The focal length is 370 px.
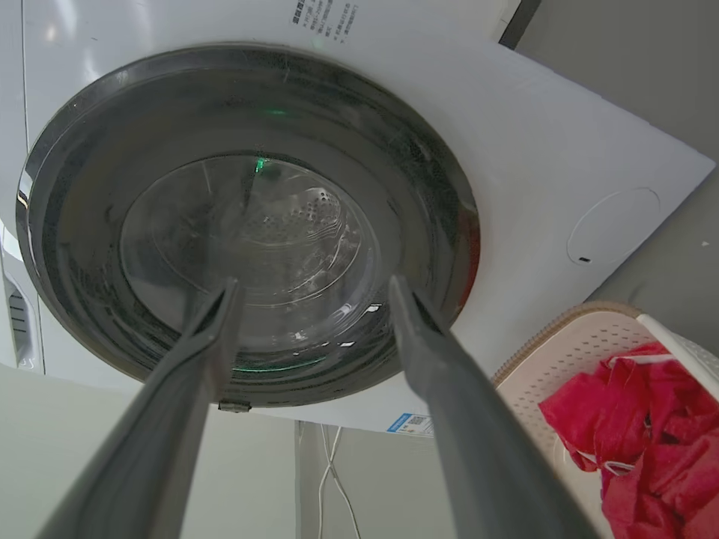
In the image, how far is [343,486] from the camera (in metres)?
1.16

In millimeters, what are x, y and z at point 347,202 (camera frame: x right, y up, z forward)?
(-15, 73, 405)

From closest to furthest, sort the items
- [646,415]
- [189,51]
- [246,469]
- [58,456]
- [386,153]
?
[189,51] → [386,153] → [646,415] → [58,456] → [246,469]

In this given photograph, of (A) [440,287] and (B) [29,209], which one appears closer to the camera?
(B) [29,209]

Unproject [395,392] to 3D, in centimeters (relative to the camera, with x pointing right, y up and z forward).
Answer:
(5.9, -20.8, 64.0)

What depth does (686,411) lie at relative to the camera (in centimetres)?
41.7

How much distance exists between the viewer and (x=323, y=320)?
1.738 feet

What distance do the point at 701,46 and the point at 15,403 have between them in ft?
5.43

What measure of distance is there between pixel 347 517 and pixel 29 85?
121.9cm

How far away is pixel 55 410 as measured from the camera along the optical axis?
3.218 feet

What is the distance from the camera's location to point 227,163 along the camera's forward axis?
0.37 m

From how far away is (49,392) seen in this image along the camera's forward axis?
1.00m

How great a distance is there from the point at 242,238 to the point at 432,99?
268 millimetres

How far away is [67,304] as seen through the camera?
15.15 inches

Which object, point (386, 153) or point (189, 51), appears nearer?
point (189, 51)

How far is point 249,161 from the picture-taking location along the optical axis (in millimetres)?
377

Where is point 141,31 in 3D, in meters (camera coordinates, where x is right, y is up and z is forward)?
(-0.176, 0.195, 0.275)

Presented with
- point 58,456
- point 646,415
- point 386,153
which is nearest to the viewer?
point 386,153

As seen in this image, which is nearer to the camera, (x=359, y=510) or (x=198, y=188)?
(x=198, y=188)

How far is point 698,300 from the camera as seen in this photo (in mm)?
466

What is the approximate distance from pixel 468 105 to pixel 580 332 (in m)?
0.29

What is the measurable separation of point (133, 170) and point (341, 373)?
1.246 ft

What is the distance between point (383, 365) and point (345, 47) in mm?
396
